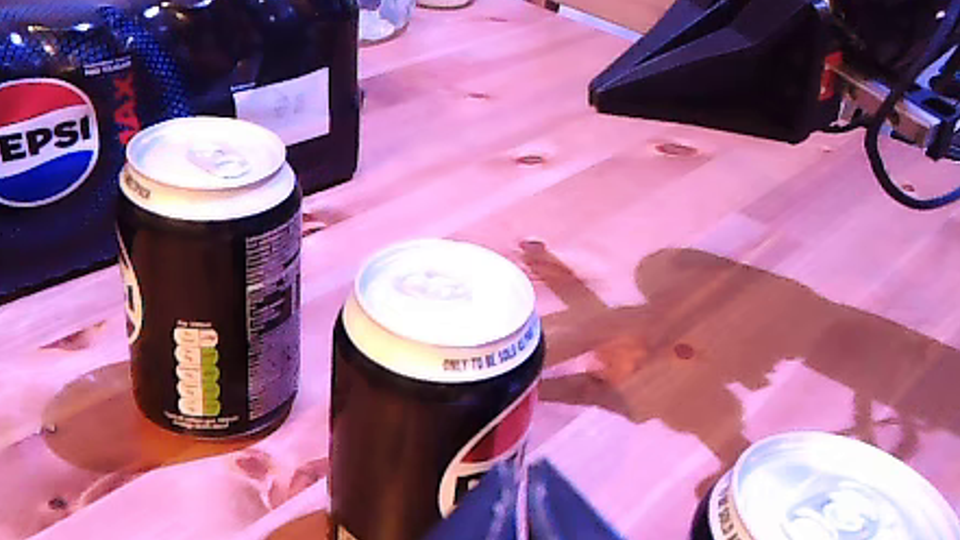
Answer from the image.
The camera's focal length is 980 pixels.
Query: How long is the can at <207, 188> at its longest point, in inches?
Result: 4.8 inches
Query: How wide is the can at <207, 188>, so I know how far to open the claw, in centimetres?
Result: 6.0 centimetres
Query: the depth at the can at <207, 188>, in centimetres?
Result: 33.3 centimetres
